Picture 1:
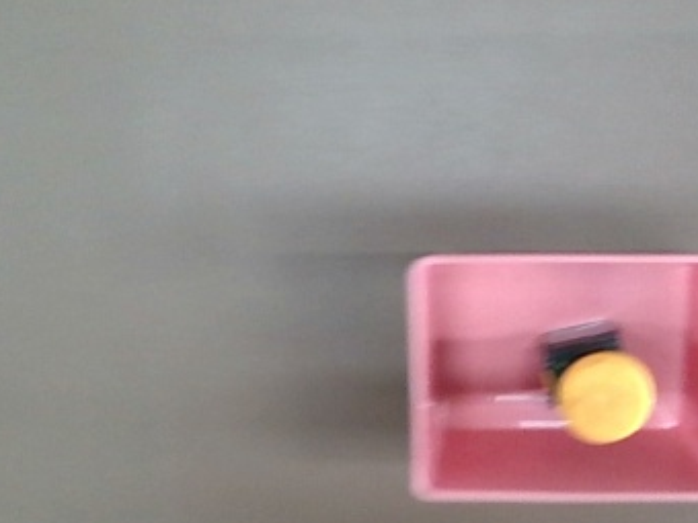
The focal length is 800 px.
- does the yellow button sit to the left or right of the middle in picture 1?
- right
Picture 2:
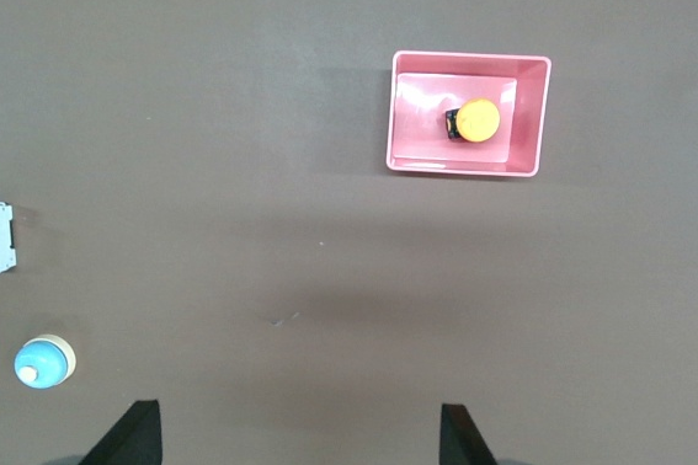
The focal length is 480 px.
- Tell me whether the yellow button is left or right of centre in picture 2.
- right
